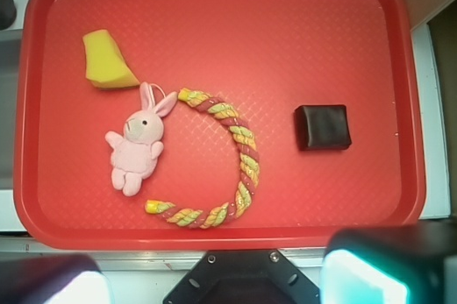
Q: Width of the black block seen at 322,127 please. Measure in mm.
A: 49
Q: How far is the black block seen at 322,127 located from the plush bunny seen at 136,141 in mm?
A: 173
